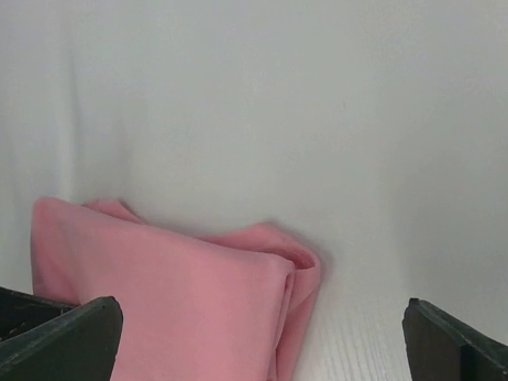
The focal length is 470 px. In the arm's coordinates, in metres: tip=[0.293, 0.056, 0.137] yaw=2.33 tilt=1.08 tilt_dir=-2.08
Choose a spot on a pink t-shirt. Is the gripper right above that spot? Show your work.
Pink t-shirt: pixel (177, 356)
Spot straight below the gripper: (377, 312)
Gap right in the picture ≈ -0.130 m
Gap up in the picture ≈ -0.027 m
Picture right, in the arm's axes = (cos(yaw), sin(yaw)) = (cos(2.33), sin(2.33)) = (-0.688, 0.725)
Picture up, in the arm's axes = (-sin(yaw), cos(yaw)) = (-0.725, -0.688)
Move = gap right * picture right + gap up * picture up = -0.130 * (-0.688, 0.725) + (-0.027) * (-0.725, -0.688) = (0.109, -0.076) m
Target = tip + move = (0.293, 0.056) + (0.109, -0.076) = (0.402, -0.020) m
Distance to move = sqrt(0.109^2 + (-0.076)^2) = 0.133 m
Lined up (within 0.02 m)? 0.133 >= 0.02, so no
